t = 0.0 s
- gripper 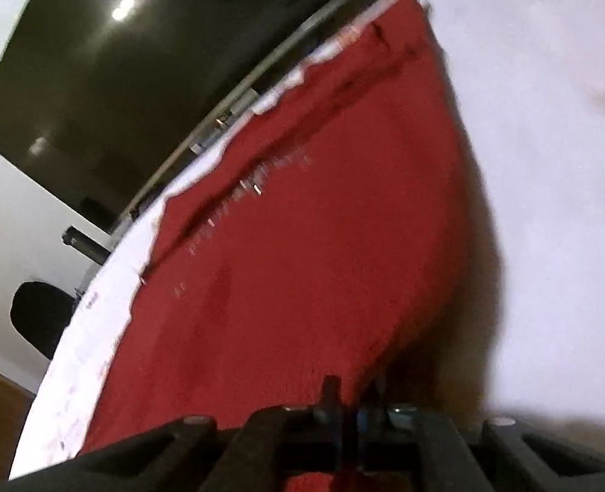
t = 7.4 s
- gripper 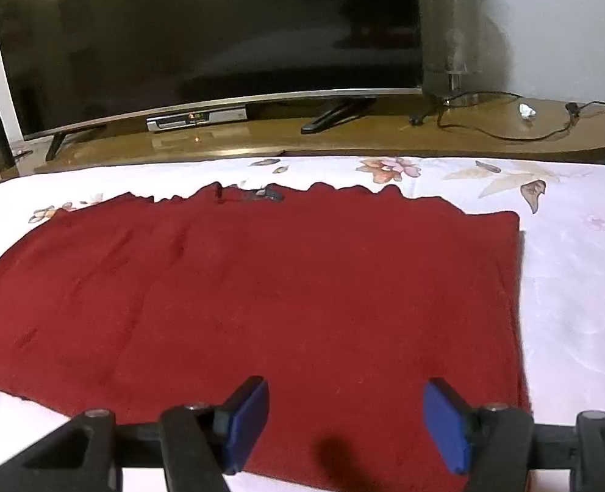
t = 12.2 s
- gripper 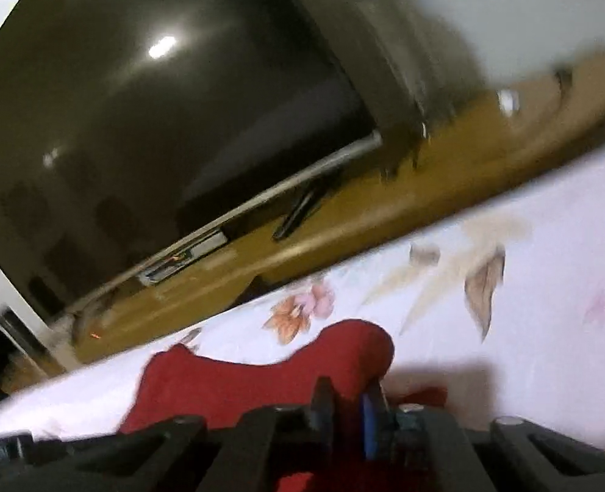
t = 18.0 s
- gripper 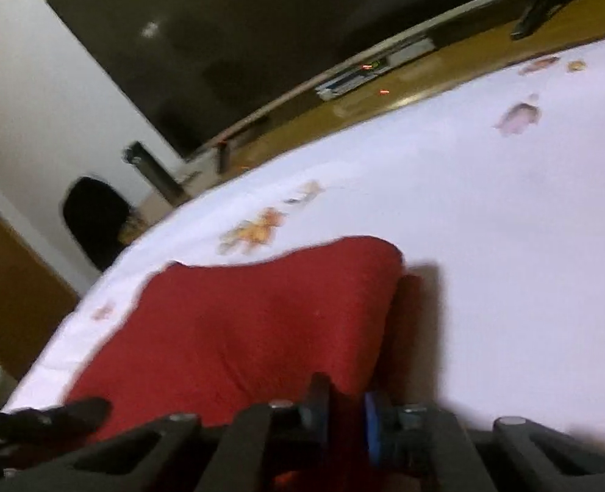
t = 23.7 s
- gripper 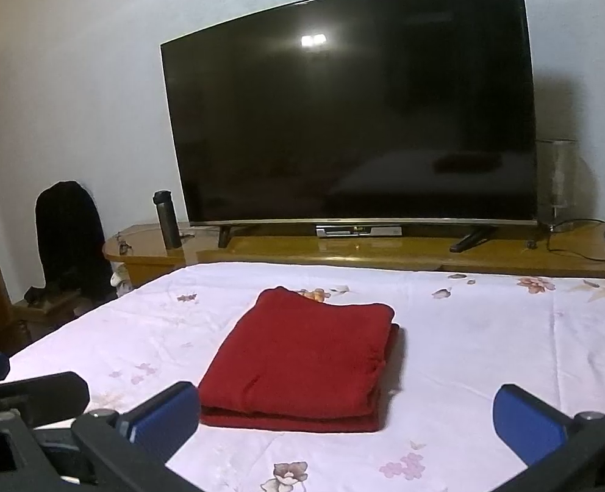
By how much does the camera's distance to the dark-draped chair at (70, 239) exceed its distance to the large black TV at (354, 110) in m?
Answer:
From the viewpoint, the dark-draped chair at (70, 239) is farther than the large black TV at (354, 110) by approximately 0.996 meters.
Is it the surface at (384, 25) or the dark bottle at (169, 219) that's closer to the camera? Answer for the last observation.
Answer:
Between the surface at (384, 25) and the dark bottle at (169, 219), the one more in the foreground is the surface at (384, 25).
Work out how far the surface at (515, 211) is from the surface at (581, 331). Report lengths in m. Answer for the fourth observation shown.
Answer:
The 3D distance between the surface at (515, 211) and the surface at (581, 331) comes to 0.098 meters.
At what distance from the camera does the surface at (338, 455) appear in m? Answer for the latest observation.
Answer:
The camera is separated from the surface at (338, 455) by 0.453 meters.
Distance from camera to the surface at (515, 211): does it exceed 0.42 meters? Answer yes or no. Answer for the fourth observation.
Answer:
no
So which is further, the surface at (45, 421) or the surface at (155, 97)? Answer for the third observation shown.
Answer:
Between the surface at (45, 421) and the surface at (155, 97), the object deeper in the scene is the surface at (155, 97).
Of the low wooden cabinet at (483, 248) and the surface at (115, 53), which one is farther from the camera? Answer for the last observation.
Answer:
Of the surface at (115, 53) and the low wooden cabinet at (483, 248), the one sitting further away is the surface at (115, 53).
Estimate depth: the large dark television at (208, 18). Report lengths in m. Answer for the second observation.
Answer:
The camera is separated from the large dark television at (208, 18) by 0.921 meters.
